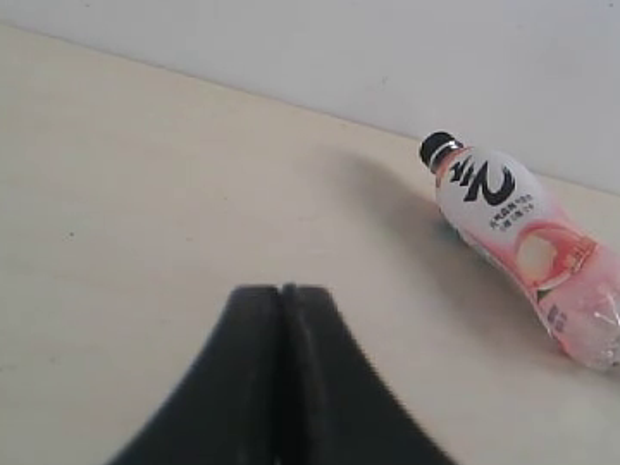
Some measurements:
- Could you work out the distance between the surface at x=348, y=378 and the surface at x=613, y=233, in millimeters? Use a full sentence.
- The direct distance between the surface at x=348, y=378 and the surface at x=613, y=233 works out to 659 mm.
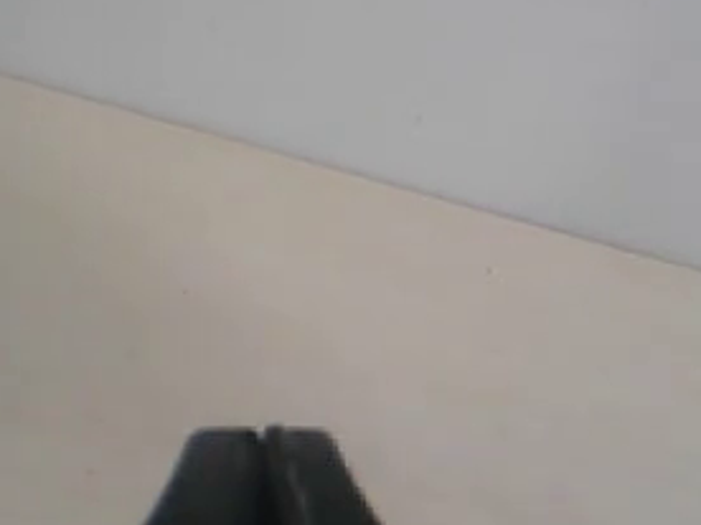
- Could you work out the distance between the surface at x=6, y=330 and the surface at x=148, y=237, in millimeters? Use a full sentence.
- The direct distance between the surface at x=6, y=330 and the surface at x=148, y=237 works out to 117 mm.
